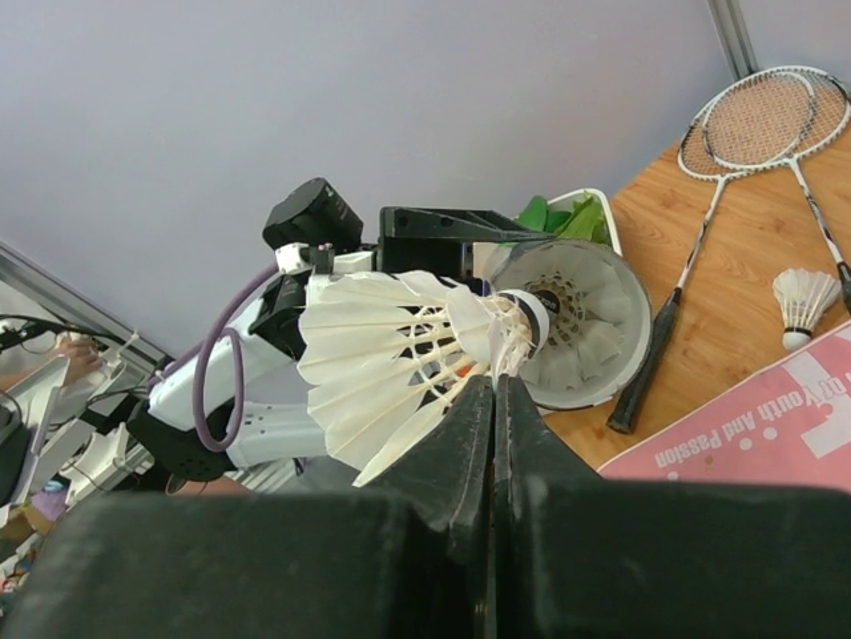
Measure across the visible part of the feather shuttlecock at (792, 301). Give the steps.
True size ≈ 5.4 cm
Edge pixels: (774, 290), (820, 319)
Size in the image = √((820 − 774)² + (319 − 290)²) = 54 px
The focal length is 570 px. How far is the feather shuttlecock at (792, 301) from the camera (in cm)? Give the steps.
Depth = focal length × true size / size in the image = 570 × 5.4 / 54 = 57.0 cm
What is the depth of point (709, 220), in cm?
79.2
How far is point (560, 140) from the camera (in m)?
0.928
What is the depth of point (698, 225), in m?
0.803
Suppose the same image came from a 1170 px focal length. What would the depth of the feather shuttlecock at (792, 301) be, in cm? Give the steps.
Depth = focal length × true size / size in the image = 1170 × 5.4 / 54 = 117.0 cm
